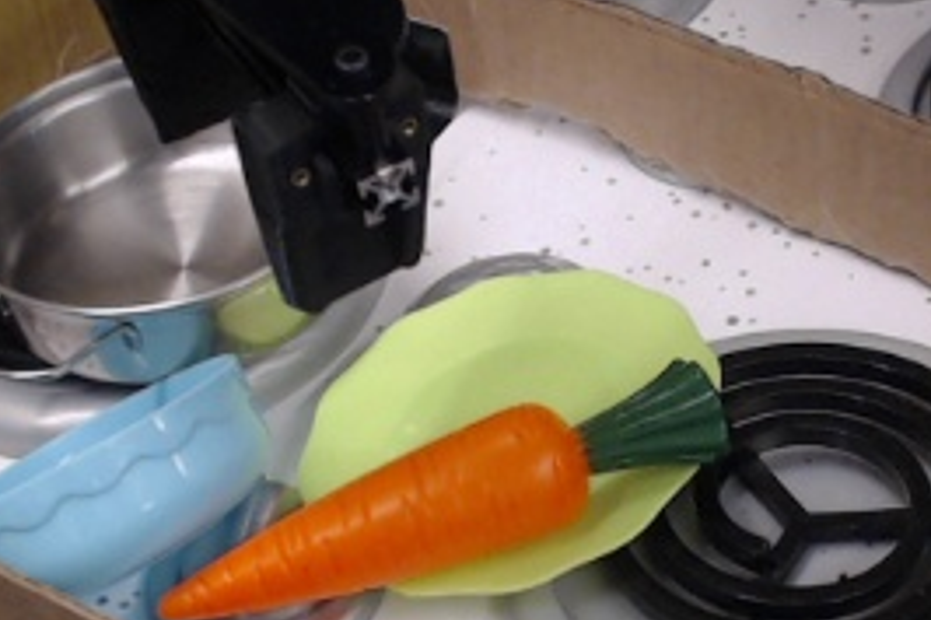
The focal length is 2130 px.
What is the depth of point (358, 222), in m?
0.37
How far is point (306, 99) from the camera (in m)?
0.34
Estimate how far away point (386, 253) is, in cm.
38.1
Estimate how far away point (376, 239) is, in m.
0.38
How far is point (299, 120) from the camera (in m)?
0.34
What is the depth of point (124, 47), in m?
0.39
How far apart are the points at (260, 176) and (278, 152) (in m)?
0.01
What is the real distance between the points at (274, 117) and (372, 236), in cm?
4.0
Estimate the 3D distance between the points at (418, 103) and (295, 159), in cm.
2.3
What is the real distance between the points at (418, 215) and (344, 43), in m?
0.05
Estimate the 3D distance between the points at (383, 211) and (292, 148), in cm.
1.7
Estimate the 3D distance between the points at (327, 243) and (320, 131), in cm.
3.6
